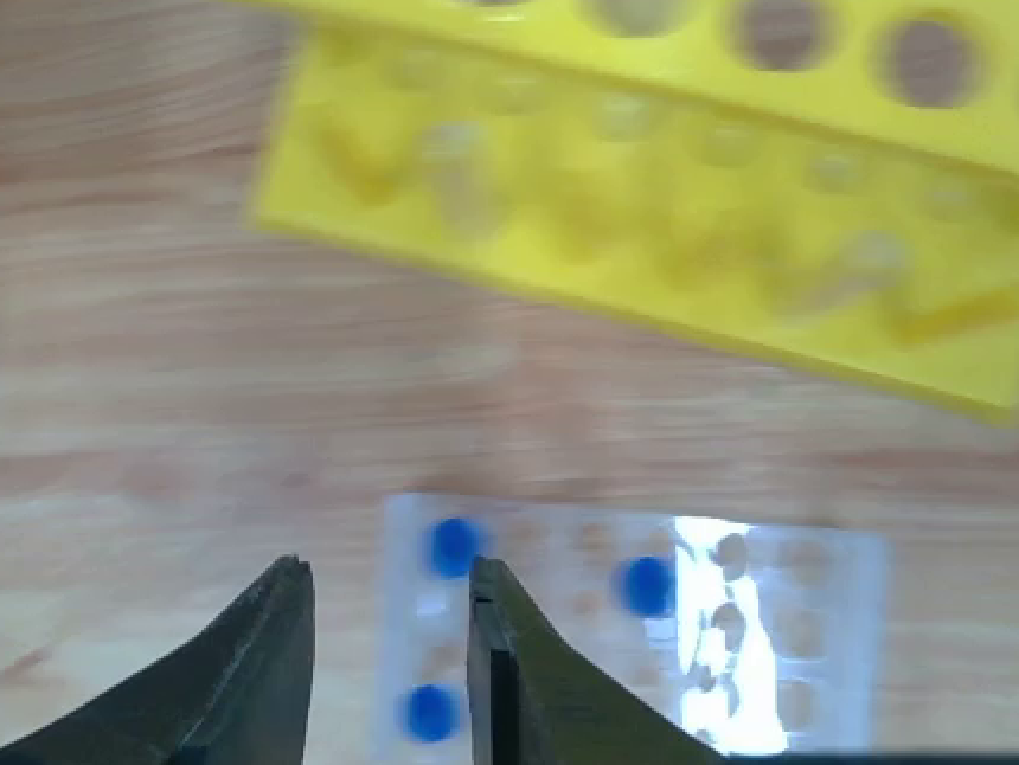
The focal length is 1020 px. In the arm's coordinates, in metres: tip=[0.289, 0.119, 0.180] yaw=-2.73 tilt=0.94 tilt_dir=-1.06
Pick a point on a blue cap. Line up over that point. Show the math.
Blue cap: pixel (444, 538)
Where the gripper would land: (484, 550)
Offset right in the picture ≈ -0.013 m
Offset up in the picture ≈ 0.003 m
Picture right, in the arm's axes = (cos(yaw), sin(yaw)) = (cos(-2.73), sin(-2.73)) = (-0.916, -0.400)
Picture up, in the arm's axes = (-sin(yaw), cos(yaw)) = (0.400, -0.916)
Move = offset right * picture right + offset up * picture up = -0.013 * (-0.916, -0.400) + 0.003 * (0.400, -0.916) = (0.013, 0.002) m
Target = tip + move = (0.289, 0.119) + (0.013, 0.002) = (0.302, 0.121) m
Length of the move = sqrt(0.013^2 + 0.002^2) = 0.013 m
Lined up already (within 0.02 m)? 0.013 < 0.02, so yes
